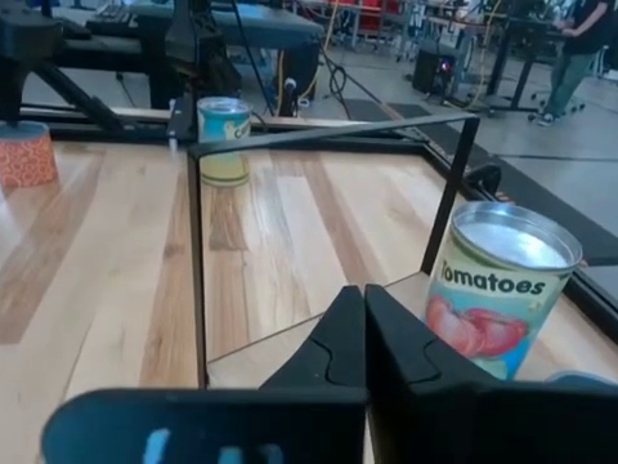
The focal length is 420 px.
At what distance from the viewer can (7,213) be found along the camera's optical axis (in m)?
0.438

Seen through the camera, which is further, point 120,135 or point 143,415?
point 120,135

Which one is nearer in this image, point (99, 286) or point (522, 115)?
point (99, 286)

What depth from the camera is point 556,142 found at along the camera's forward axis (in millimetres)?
3864

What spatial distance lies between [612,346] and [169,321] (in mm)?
376

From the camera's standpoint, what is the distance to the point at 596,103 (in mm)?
5142

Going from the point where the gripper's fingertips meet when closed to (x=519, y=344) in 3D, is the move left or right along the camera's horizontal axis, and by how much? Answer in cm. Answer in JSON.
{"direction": "right", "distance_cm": 10.2}

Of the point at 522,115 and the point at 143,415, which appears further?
the point at 522,115

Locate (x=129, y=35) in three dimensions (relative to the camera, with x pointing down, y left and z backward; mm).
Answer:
(-477, 436, -1017)

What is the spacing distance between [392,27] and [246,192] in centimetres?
496.7

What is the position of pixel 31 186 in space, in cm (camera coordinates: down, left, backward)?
(-5.4, 32.7, -49.3)

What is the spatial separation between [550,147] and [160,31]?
3746 mm

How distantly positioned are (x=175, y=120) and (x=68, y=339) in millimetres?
446

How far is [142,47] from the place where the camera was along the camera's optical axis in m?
1.008

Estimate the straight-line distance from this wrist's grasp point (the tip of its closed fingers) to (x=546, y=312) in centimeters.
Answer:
15.5

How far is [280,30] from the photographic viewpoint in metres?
1.120

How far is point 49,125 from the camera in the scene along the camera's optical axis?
62.4 centimetres

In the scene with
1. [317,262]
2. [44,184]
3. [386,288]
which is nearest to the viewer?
[386,288]

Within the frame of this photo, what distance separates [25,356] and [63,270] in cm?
10.2

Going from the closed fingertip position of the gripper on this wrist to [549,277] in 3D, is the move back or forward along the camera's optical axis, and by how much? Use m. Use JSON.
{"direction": "forward", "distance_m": 0.089}

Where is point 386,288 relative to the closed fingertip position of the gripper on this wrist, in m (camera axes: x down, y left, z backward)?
(0.024, -0.049, -0.214)

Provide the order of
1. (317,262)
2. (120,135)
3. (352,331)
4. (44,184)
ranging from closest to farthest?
(352,331)
(317,262)
(44,184)
(120,135)

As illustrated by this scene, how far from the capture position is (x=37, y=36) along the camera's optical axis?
389 millimetres

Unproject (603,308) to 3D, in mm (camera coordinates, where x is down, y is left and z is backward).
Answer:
(72, -276, -383)

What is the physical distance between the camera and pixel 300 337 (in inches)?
10.48

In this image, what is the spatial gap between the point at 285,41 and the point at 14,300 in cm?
100.2

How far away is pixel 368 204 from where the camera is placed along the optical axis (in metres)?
0.549
